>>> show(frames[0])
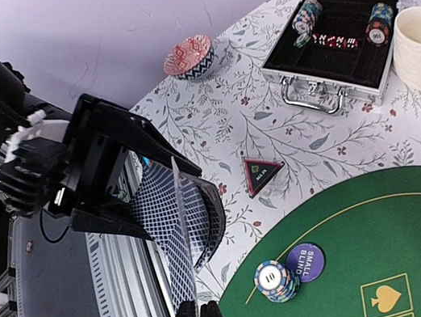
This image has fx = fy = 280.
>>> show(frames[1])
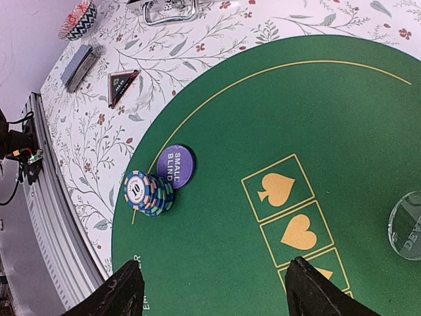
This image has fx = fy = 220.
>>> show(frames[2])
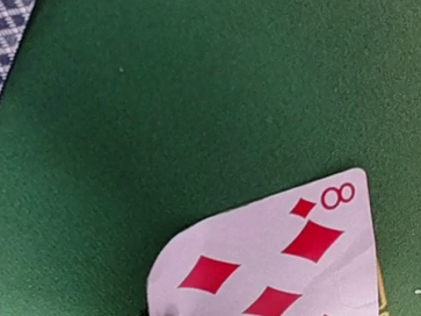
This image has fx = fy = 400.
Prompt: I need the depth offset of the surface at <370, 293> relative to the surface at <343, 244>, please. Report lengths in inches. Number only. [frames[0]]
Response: -1.7

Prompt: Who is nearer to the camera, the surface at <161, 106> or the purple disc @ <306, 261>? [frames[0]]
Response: purple disc @ <306, 261>

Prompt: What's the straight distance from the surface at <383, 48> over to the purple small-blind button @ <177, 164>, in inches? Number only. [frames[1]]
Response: 10.1

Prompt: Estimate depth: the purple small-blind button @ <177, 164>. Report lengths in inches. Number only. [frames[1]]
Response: 9.2

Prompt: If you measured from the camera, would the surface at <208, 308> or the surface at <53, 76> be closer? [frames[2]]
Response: surface at <53, 76>

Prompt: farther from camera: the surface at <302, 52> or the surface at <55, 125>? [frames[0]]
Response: surface at <302, 52>

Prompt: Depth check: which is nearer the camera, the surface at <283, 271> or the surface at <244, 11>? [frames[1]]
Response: surface at <283, 271>

